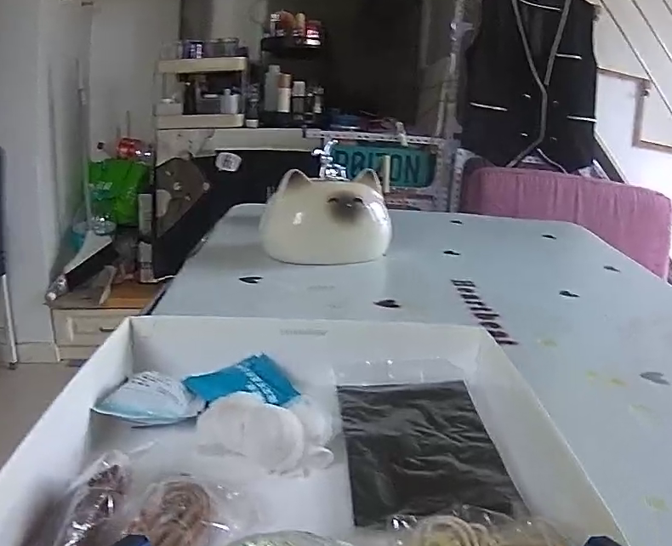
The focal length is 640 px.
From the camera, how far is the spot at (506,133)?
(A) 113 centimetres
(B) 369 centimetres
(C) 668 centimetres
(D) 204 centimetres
(D) 204 centimetres
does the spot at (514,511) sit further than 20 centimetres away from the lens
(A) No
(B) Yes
(B) Yes
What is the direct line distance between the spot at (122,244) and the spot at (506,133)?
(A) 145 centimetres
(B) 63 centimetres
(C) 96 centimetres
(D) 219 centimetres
(A) 145 centimetres
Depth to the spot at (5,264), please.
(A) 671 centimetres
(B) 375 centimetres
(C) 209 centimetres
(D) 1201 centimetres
(C) 209 centimetres
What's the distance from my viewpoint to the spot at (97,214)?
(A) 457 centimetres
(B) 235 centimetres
(B) 235 centimetres
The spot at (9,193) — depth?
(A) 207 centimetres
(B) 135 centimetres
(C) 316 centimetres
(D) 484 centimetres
(A) 207 centimetres
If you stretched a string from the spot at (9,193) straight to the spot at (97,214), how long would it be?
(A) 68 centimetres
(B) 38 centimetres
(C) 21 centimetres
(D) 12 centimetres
(B) 38 centimetres
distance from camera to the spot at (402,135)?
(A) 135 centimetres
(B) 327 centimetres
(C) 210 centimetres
(C) 210 centimetres
